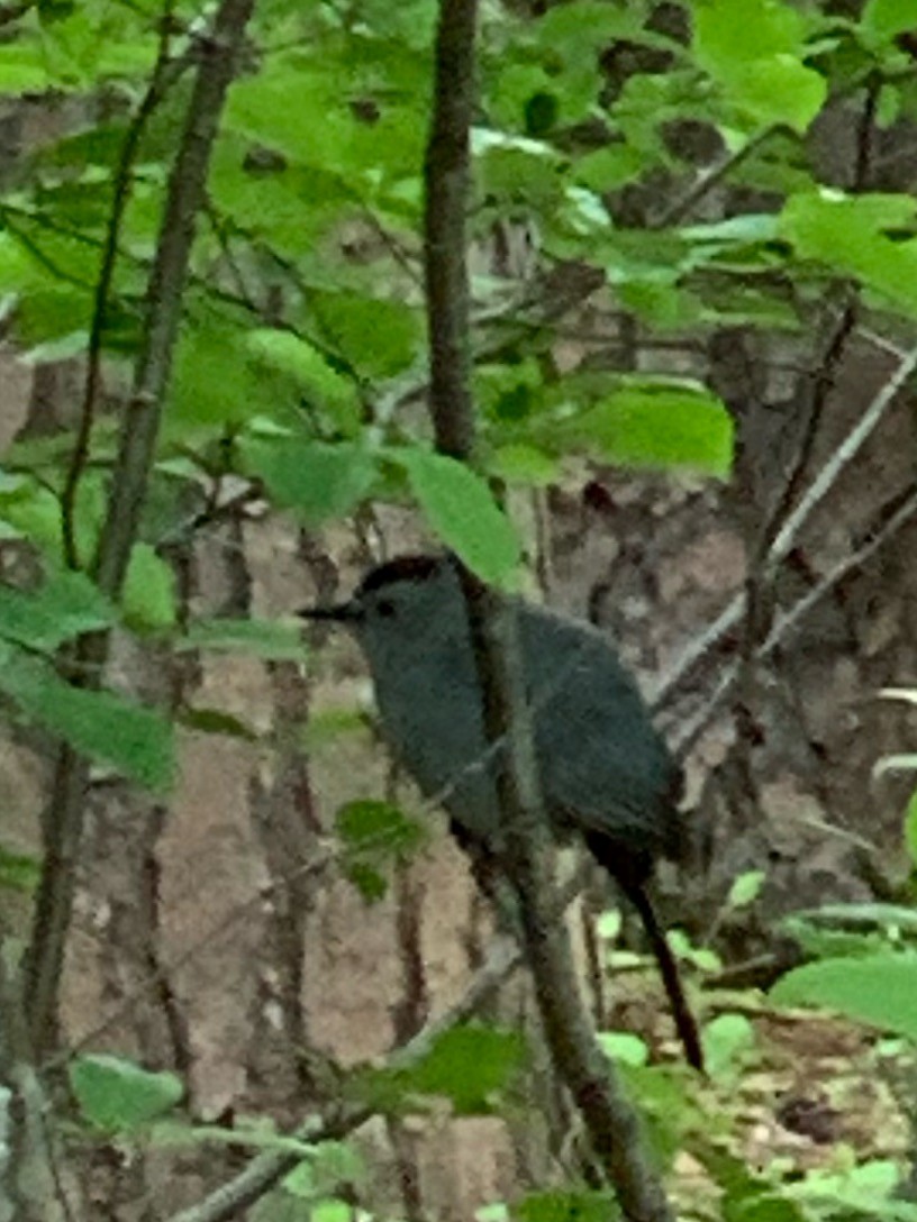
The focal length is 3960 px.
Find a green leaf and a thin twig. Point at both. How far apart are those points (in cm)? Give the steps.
Green leaf: at (659, 427), depth ≈ 109.0 cm
Thin twig: at (106, 274), depth ≈ 102.4 cm
Difference across the image ≈ 15.1 cm
Depth difference = 109.0 − 102.4 = 6.6 cm
Total distance = √(difference across the image² + depth difference²) = √(15.1² + 6.6²) = 16.5 cm
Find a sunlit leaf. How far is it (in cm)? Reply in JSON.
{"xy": [462, 513], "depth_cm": 95.8}
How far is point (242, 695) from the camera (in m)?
1.566
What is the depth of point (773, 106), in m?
1.054
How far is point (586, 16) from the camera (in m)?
1.087
